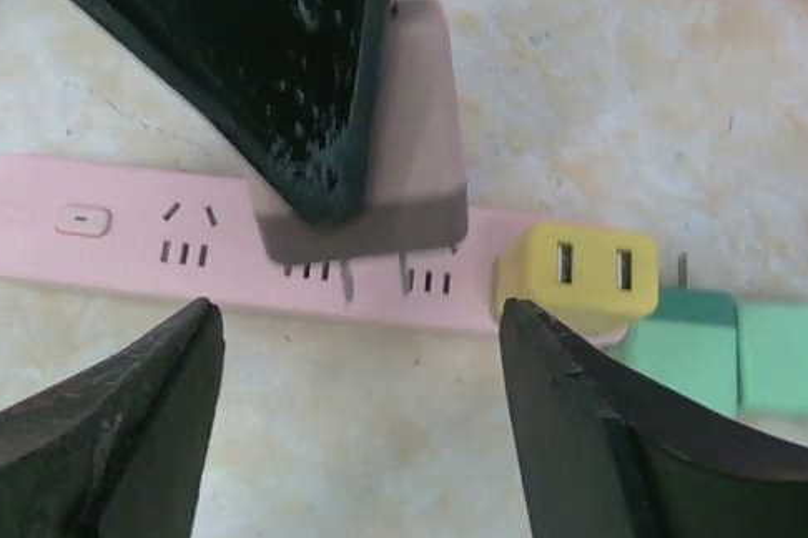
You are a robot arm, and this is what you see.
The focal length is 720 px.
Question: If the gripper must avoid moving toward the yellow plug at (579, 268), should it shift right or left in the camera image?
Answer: left

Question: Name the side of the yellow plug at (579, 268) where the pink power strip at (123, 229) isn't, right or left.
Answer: right

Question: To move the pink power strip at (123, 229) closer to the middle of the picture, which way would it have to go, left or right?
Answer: right

